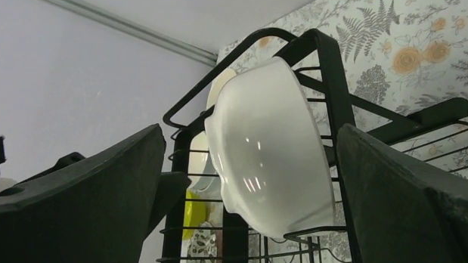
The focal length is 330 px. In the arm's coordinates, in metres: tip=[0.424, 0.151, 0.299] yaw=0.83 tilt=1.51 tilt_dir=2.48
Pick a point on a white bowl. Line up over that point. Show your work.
White bowl: pixel (265, 143)
Where the gripper would land: (289, 142)
Error right in the image ≈ -0.010 m
Error up in the image ≈ 0.000 m
Image right, in the arm's axes = (cos(yaw), sin(yaw)) = (cos(0.83), sin(0.83)) = (0.675, 0.738)
Image up, in the arm's axes = (-sin(yaw), cos(yaw)) = (-0.738, 0.675)
Move = error right × image right + error up × image up = -0.010 × (0.675, 0.738) + 0.000 × (-0.738, 0.675) = (-0.007, -0.007) m
Target = tip + move = (0.424, 0.151) + (-0.007, -0.007) = (0.417, 0.144) m
Length of the move = √((-0.007)² + (-0.007)²) = 0.010 m
Lined up already (within 0.02 m)? 0.010 < 0.02, so yes
